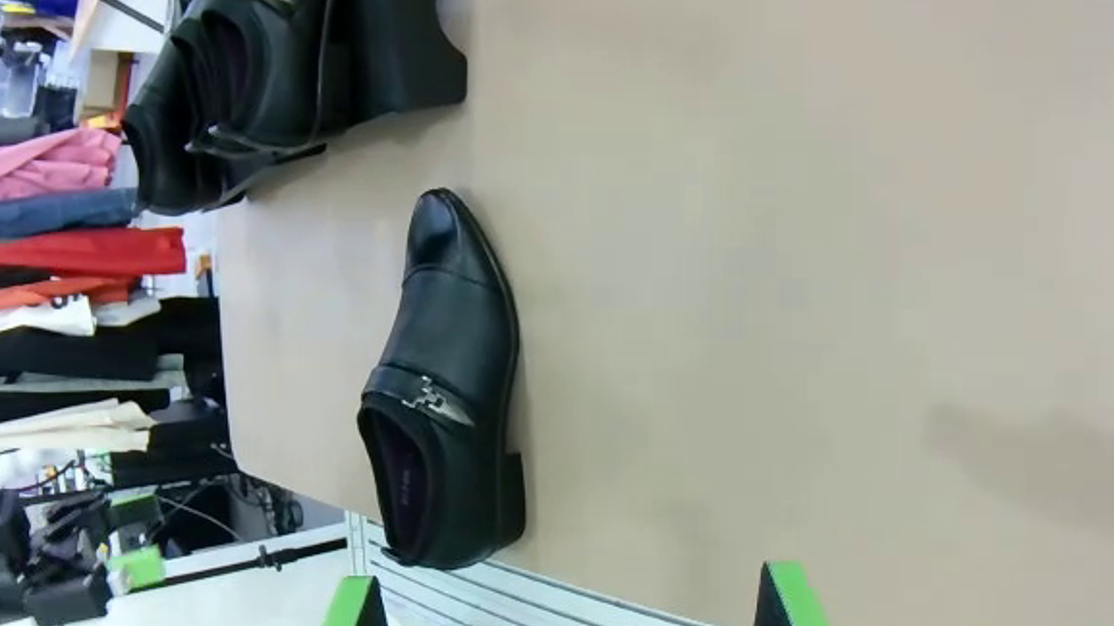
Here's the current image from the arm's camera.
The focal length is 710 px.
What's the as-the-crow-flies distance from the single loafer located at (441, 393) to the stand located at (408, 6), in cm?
29 centimetres

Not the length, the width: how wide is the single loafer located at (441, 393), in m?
0.10 metres

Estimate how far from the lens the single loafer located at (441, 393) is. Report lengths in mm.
461 millimetres

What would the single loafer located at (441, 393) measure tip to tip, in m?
0.27 metres

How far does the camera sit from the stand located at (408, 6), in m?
0.46 metres

